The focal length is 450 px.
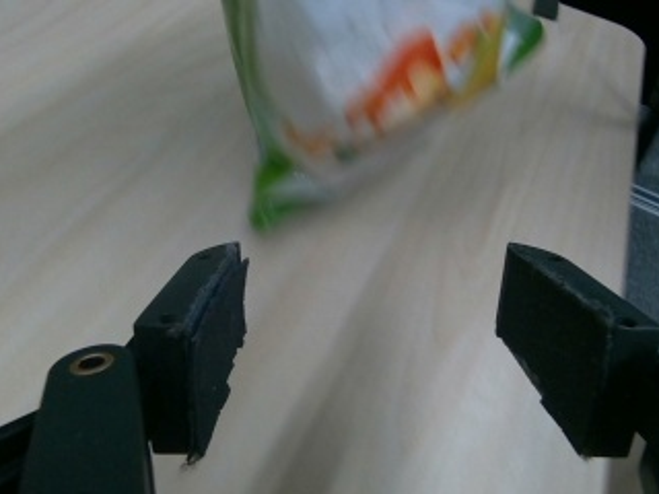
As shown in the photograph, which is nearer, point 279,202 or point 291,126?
point 291,126

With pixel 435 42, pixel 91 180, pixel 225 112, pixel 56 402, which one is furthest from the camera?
pixel 225 112

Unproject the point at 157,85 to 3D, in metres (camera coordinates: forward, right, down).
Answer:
(0.244, -0.094, -0.088)

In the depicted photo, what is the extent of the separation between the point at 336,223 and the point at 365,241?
0.63 inches

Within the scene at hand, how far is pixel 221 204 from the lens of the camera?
0.667 ft

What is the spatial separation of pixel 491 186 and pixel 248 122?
0.132 meters

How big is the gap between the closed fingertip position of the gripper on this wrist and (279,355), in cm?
6.9

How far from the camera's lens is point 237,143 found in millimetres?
227

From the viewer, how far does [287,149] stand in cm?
17.0

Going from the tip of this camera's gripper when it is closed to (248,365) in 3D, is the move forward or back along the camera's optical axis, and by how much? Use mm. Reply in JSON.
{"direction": "forward", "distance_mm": 49}

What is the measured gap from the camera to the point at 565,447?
0.160m

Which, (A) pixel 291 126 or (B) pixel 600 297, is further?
(A) pixel 291 126

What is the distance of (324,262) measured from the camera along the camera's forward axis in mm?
192

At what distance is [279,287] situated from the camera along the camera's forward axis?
18.3 centimetres

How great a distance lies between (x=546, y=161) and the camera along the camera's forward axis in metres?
0.251

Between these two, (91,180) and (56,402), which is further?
(91,180)

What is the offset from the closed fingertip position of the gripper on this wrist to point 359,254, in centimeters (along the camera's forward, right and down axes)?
(8.4, 0.2, -0.4)

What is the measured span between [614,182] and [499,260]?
0.101 m

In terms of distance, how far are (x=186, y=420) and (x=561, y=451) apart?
5.71 inches

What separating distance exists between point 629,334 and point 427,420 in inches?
4.09

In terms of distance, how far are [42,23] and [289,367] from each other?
10.01 inches

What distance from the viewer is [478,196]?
22.7cm

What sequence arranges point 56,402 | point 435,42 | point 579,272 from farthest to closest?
point 435,42
point 579,272
point 56,402

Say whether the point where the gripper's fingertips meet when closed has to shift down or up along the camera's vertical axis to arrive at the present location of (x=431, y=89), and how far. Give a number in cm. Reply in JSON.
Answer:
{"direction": "up", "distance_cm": 6.3}

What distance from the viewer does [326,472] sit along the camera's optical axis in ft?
0.478

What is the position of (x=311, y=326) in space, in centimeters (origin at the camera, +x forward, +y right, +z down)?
(17.5, -0.7, 3.1)

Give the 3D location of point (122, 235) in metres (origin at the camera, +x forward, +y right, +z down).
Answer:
(0.187, -0.086, -0.005)
